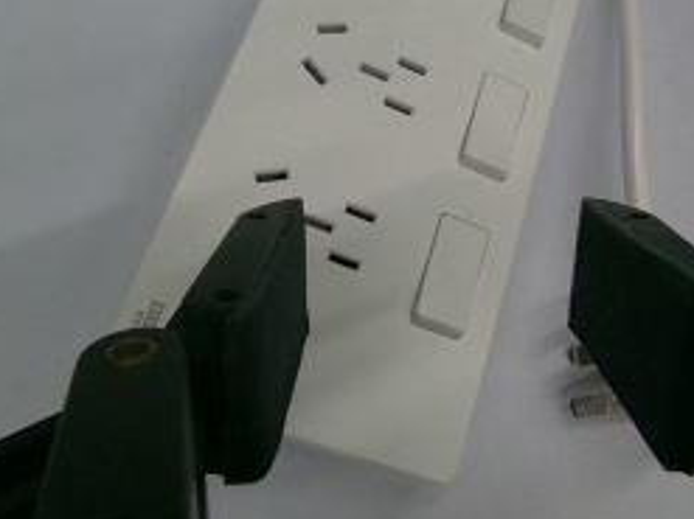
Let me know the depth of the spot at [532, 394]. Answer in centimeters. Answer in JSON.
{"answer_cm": 17.6}
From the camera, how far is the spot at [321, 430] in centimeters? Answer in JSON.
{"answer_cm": 14.0}
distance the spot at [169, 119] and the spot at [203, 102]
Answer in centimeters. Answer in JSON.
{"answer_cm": 1.0}
